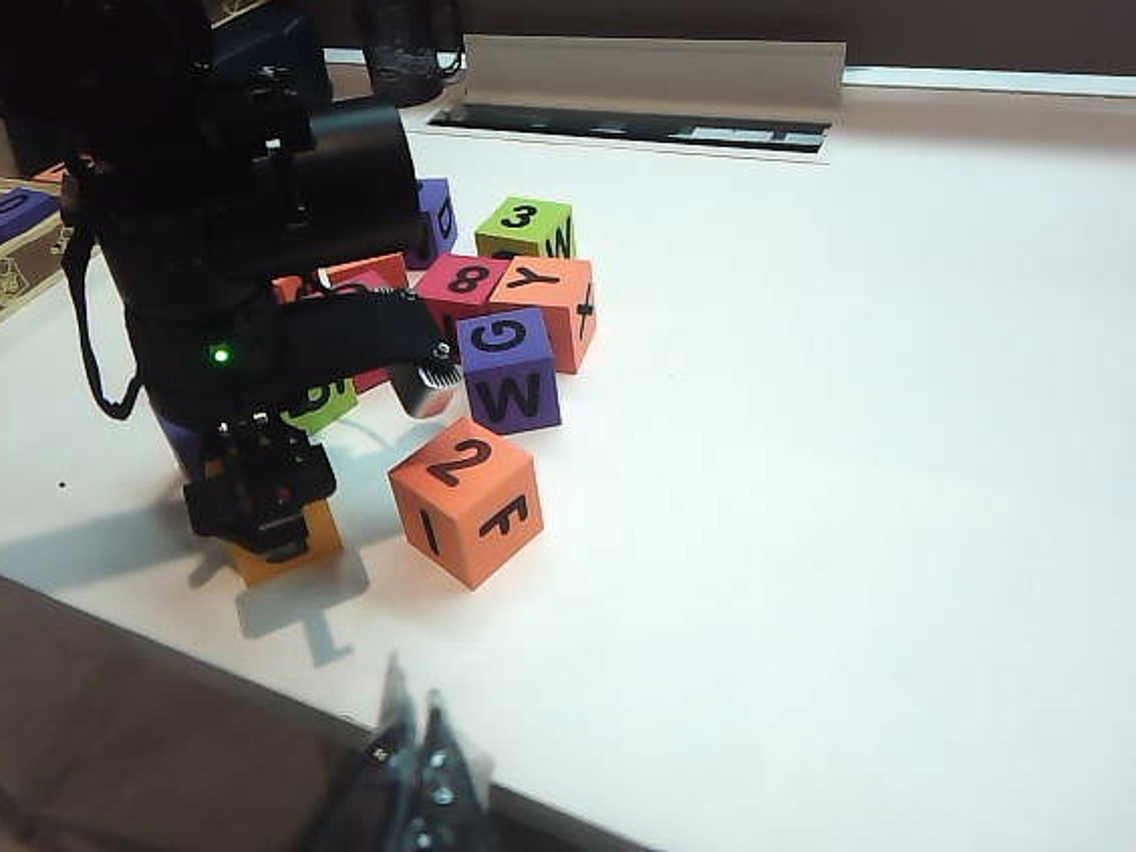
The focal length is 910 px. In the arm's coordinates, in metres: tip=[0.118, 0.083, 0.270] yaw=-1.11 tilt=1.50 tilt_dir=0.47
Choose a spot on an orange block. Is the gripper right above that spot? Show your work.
Orange block: at (466, 494)
Spot straight below the gripper: below the image
Gap right in the image ≈ -0.041 m
Gap up in the image ≈ 0.248 m
Image right, in the arm's axes = (cos(yaw), sin(yaw)) = (cos(-1.11), sin(-1.11)) = (0.445, -0.896)
Image up, in the arm's axes = (-sin(yaw), cos(yaw)) = (0.896, 0.445)
Move = gap right × image right + gap up × image up = -0.041 × (0.445, -0.896) + 0.248 × (0.896, 0.445) = (0.204, 0.147) m
Goal = tip + move = (0.118, 0.083) + (0.204, 0.147) = (0.322, 0.230) m
Distance to move = √(0.204² + 0.147²) = 0.251 m
Lined up (within 0.02 m)? 0.251 ≥ 0.02, so no
